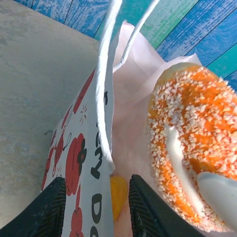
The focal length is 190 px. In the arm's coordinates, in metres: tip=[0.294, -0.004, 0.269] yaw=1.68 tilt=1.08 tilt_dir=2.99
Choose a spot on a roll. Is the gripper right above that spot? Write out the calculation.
Roll: pixel (199, 148)
Where the gripper would land: (25, 219)
Gap right in the picture ≈ 0.041 m
Gap up in the picture ≈ 0.015 m
Picture right, in the arm's axes = (cos(yaw), sin(yaw)) = (cos(1.68), sin(1.68)) = (-0.109, 0.994)
Picture up, in the arm's axes = (-sin(yaw), cos(yaw)) = (-0.994, -0.109)
Move = gap right * picture right + gap up * picture up = 0.041 * (-0.109, 0.994) + 0.015 * (-0.994, -0.109) = (-0.019, 0.039) m
Target = tip + move = (0.294, -0.004) + (-0.019, 0.039) = (0.275, 0.035) m
Distance to move = sqrt((-0.019)^2 + 0.039^2) = 0.043 m
Lined up (within 0.02 m)? 0.043 >= 0.02, so no
